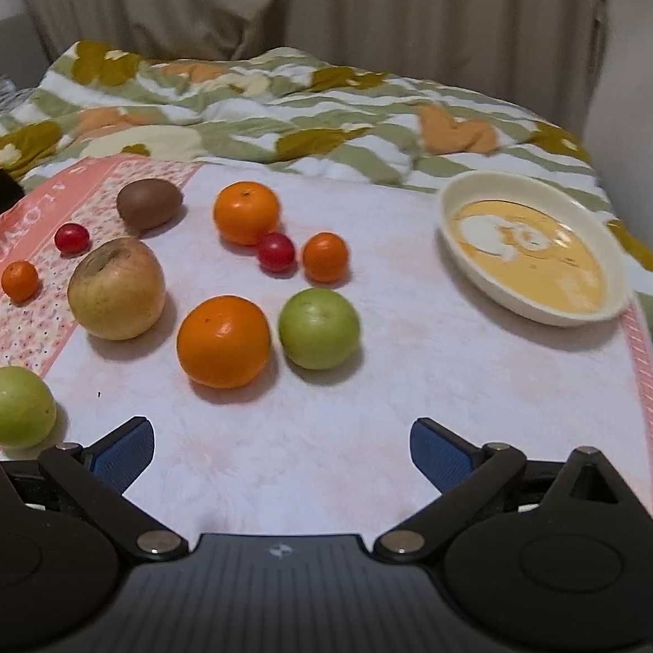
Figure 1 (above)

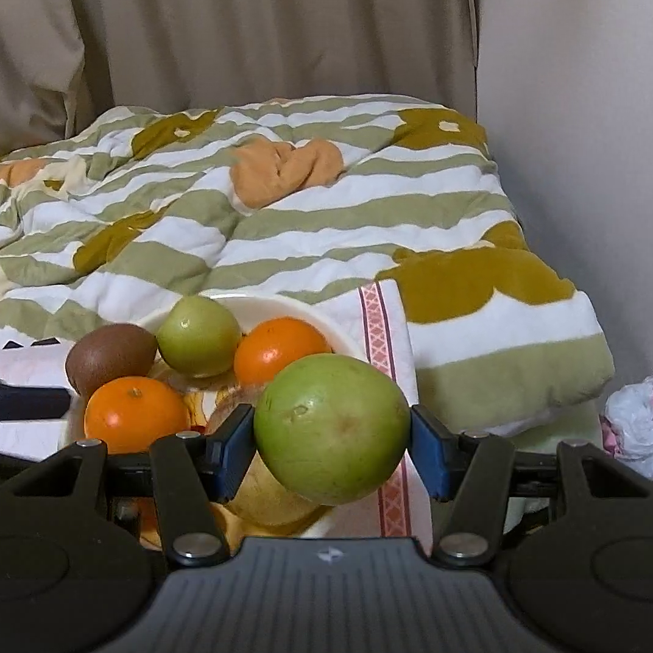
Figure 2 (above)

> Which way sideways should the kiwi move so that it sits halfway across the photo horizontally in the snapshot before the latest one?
right
